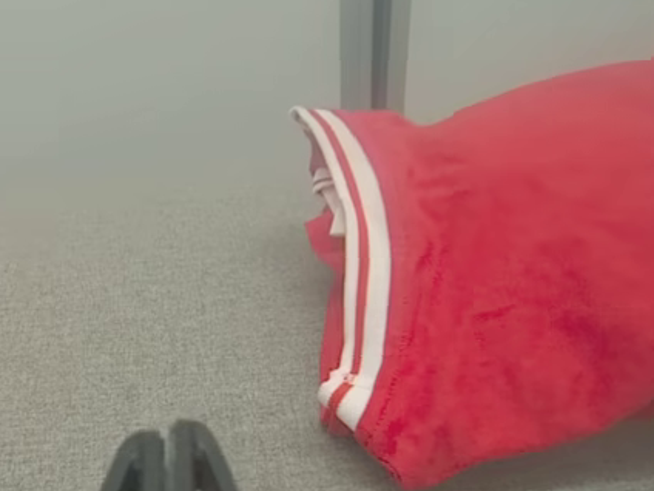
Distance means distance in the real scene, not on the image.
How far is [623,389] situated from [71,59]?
60.3cm

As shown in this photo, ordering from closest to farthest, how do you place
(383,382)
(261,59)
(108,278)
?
(383,382) → (108,278) → (261,59)

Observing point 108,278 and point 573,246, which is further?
point 108,278

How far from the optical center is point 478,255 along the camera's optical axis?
0.853 feet

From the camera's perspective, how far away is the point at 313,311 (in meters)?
0.313

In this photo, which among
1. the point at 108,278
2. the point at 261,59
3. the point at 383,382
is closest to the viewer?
the point at 383,382

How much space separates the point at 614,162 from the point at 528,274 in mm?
54

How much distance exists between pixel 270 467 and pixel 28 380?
101 mm

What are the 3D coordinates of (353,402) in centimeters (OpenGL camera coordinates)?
(0.8, -4.8, -23.6)

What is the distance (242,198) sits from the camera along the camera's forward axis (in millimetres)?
394

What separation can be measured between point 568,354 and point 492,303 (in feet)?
0.084

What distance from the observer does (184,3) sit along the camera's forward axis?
0.701 m

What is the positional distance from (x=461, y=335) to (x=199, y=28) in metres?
0.545

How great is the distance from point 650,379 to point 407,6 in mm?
579

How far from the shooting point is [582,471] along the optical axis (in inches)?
9.82

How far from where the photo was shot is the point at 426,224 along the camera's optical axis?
27.0 cm

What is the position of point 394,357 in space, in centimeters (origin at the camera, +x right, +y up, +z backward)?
(2.0, -3.5, -24.5)

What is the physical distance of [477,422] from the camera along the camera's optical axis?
0.761 ft

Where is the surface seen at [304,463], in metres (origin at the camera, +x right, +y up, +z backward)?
(-0.007, -0.070, -0.243)

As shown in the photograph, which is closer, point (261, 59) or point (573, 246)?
point (573, 246)

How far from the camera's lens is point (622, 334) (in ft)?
0.778

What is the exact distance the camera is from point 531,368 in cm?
23.9
